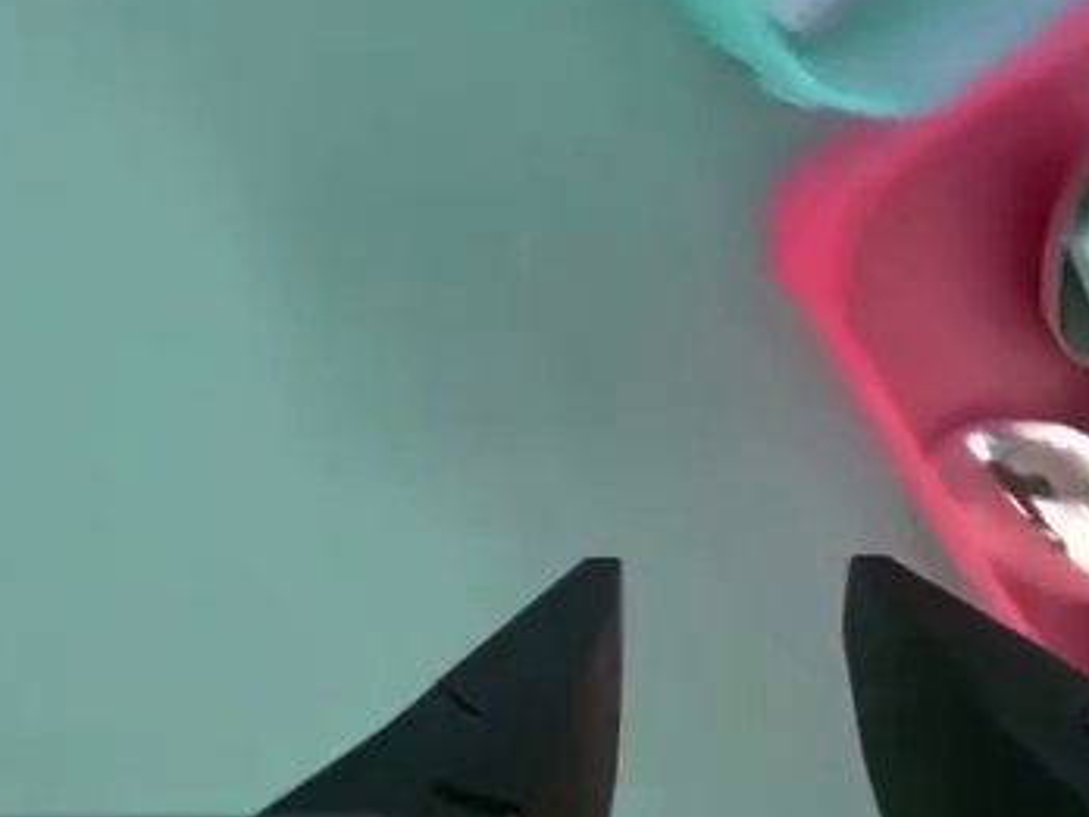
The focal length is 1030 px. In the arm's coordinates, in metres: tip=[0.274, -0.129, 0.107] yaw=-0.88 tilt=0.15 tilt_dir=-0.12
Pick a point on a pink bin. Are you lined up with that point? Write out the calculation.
Pink bin: at (918, 292)
Going straight down, the gripper lands at: (653, 398)
Gap right in the picture ≈ 0.058 m
Gap up in the picture ≈ 0.021 m
Picture right, in the arm's axes = (cos(yaw), sin(yaw)) = (cos(-0.88), sin(-0.88)) = (0.637, -0.771)
Picture up, in the arm's axes = (-sin(yaw), cos(yaw)) = (0.771, 0.637)
Move = gap right * picture right + gap up * picture up = 0.058 * (0.637, -0.771) + 0.021 * (0.771, 0.637) = (0.053, -0.031) m
New position = tip + move = (0.274, -0.129) + (0.053, -0.031) = (0.327, -0.160) m
Length of the move = sqrt(0.053^2 + (-0.031)^2) = 0.061 m
Lined up (within 0.02 m)? 0.061 >= 0.02, so no
